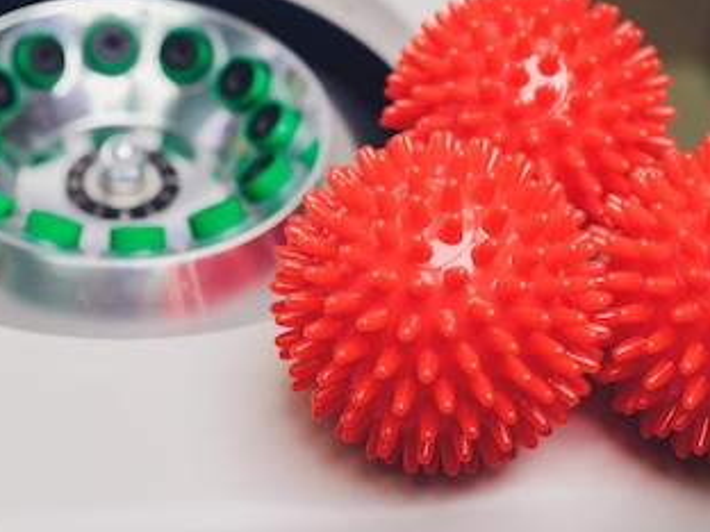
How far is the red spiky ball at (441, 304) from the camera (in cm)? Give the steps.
Edges: (443, 133), (445, 476)
Real size ≈ 8.2 cm
Size in the image = sqrt((445 - 443)^2 + (476 - 133)^2) = 343 px
Focal length ≈ 1360 px
Depth = focal length * real size / size in the image = 1360 * 8.2 / 343 = 32.5 cm
